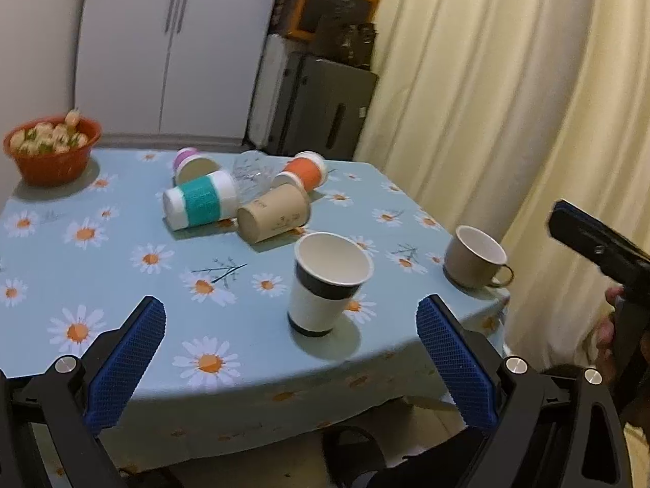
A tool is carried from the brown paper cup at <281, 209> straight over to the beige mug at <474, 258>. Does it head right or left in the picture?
right
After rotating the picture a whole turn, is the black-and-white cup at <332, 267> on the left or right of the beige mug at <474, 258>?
left
